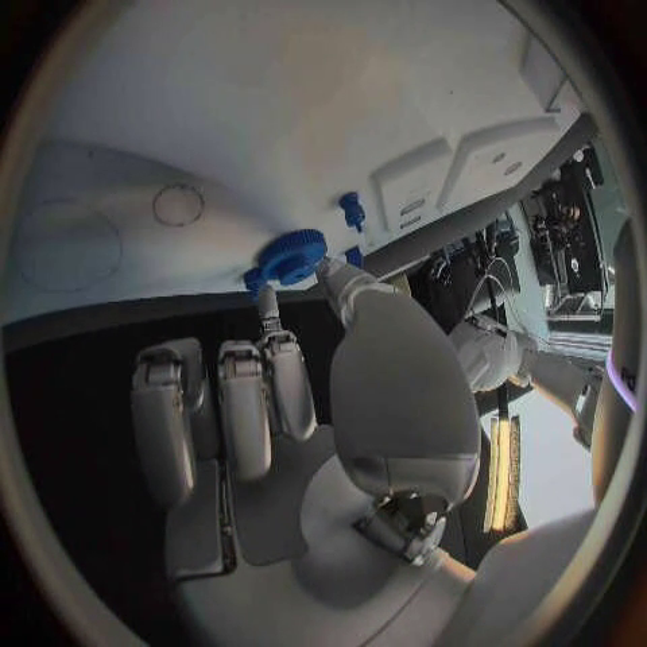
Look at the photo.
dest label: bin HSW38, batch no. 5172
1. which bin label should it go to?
HSW38
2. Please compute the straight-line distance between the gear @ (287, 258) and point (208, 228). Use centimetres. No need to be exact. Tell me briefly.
approx 7 cm
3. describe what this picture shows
A fisheye wrist view of a grey robot hand with its thumb and finger at a blue gear by a pale surface, with other blue parts nearby.
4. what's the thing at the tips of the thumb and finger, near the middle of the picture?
It's a blue toothed gear.
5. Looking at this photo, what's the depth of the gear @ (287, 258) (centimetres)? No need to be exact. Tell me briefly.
Somewhere near 14 cm.
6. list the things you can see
A grey robot hand, a blue gear, small blue parts, a pale work surface with raised panels, and some dark equipment in the background.
